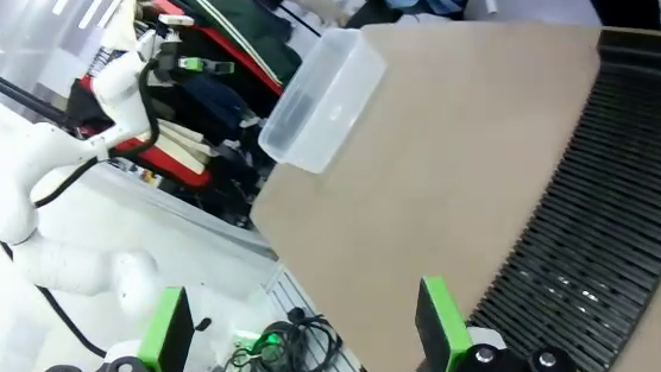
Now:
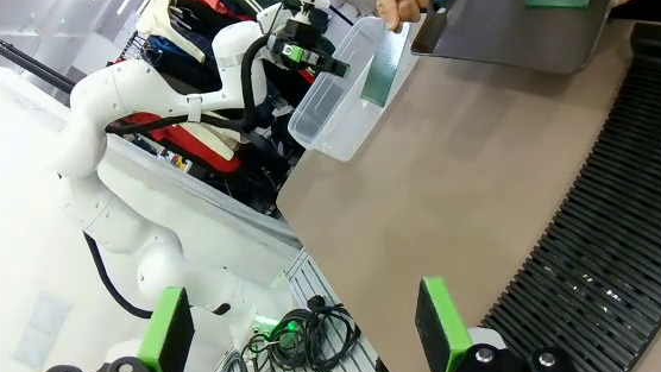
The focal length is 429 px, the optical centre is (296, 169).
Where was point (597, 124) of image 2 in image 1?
[567, 130]
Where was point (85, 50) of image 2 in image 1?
[50, 66]
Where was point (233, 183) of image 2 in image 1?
[203, 196]
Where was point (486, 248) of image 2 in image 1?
[463, 256]
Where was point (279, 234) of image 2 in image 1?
[254, 246]
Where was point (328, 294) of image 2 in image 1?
[307, 305]
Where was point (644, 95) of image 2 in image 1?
[613, 101]
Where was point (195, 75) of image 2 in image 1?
[162, 90]
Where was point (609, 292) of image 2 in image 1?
[585, 293]
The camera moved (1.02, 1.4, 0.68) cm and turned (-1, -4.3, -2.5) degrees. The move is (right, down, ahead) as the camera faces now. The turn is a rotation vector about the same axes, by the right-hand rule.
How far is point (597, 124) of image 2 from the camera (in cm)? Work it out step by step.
Match in image 1: (567, 130)
Lens distortion: too large to triangulate
Depth ≈ 43.6 cm
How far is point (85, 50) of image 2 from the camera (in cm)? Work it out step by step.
Match in image 1: (50, 66)
Lens distortion: too large to triangulate
Depth ≈ 594.2 cm
